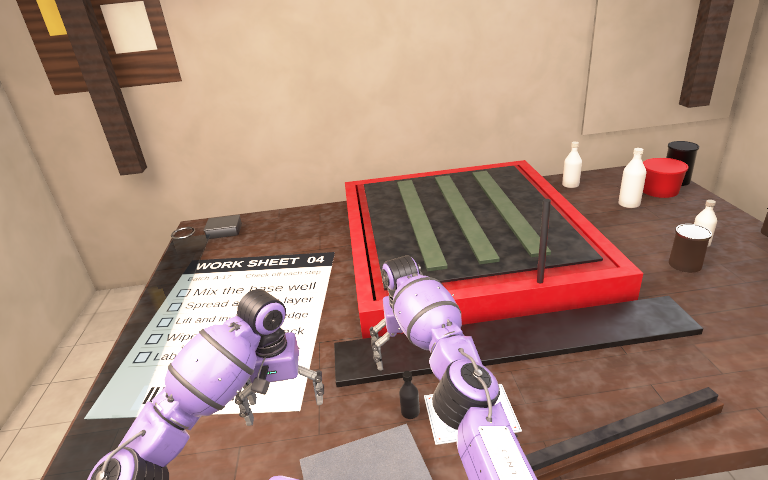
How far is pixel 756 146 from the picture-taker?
3.141 m

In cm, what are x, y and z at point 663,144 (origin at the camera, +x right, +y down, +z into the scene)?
(188.1, -64.3, 333.2)

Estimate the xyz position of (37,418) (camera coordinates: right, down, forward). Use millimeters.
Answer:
(-1696, 874, 2423)

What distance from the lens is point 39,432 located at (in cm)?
234.5

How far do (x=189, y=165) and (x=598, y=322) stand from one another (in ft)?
8.194

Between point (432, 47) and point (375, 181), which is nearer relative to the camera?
point (375, 181)

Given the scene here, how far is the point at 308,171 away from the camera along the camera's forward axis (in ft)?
10.320

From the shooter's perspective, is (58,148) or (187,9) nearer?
(187,9)

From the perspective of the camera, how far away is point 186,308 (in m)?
1.818

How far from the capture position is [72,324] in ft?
10.074

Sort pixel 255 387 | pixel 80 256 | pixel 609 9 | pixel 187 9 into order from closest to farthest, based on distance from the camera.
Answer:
pixel 255 387 < pixel 187 9 < pixel 609 9 < pixel 80 256

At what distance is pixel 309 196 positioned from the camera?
3.229m

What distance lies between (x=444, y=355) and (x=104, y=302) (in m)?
3.073

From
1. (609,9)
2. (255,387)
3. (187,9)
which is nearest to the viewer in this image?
(255,387)

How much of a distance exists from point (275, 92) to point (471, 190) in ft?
4.548

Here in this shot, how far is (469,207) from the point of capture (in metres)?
2.063

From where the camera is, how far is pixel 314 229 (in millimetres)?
2283

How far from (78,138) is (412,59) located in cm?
200.3

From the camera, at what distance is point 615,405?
128.5 cm

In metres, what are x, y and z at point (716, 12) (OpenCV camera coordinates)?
(1.768, -1.210, 2.633)

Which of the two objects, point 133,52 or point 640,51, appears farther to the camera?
point 640,51

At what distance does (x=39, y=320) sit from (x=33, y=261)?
0.332 metres

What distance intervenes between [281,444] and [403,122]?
2.218m
